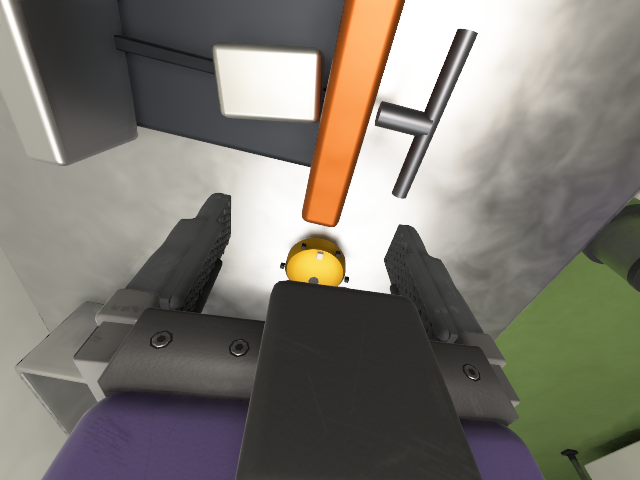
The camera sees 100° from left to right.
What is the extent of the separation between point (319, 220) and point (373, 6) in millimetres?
126

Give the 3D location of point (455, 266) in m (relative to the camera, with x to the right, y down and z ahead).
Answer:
(0.193, 0.038, 0.384)

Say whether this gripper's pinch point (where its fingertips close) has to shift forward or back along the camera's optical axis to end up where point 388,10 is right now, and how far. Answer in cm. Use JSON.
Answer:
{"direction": "back", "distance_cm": 2.4}

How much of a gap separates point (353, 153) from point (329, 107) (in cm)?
3.1

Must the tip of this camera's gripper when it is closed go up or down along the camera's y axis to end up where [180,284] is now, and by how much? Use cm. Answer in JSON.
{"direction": "down", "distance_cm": 2.1}

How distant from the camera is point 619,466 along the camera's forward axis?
85.14 inches

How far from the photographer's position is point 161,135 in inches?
12.28

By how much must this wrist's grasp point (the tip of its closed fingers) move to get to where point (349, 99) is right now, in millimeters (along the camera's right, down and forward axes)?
(21, -76, -1)

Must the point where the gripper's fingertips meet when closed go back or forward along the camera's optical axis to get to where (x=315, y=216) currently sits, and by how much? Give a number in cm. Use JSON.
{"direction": "forward", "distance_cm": 4.4}

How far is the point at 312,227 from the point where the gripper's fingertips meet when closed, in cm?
20.8

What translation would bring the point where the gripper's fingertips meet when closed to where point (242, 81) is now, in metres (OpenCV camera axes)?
(-0.053, -0.111, 0.040)

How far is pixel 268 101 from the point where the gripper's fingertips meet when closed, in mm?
115

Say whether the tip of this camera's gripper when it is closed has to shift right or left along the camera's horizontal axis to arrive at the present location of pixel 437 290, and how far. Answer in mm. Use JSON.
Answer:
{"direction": "right", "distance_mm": 53}

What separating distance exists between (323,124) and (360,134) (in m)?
0.024

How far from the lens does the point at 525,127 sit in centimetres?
27.9

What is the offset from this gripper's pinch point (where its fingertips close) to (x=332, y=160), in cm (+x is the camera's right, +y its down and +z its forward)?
(1.2, -4.6, 1.9)

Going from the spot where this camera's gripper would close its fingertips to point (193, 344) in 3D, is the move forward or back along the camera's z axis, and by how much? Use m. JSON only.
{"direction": "back", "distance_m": 0.095}

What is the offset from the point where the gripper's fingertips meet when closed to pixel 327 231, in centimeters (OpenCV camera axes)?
(1.4, -0.6, 21.0)

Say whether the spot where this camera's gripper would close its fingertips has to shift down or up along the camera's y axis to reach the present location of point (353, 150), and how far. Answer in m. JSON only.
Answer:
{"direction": "up", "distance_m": 0.052}

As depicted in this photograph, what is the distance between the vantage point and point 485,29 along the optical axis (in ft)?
0.781
